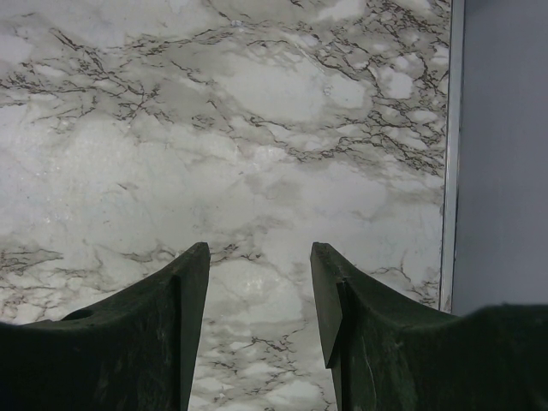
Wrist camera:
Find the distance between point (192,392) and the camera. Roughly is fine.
26 cm.
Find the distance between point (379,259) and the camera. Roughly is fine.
27 cm.
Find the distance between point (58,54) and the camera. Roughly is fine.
23 cm.
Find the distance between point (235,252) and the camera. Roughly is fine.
25 cm.
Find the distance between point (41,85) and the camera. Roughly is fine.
23 cm.
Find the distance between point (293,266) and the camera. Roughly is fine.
26 cm.
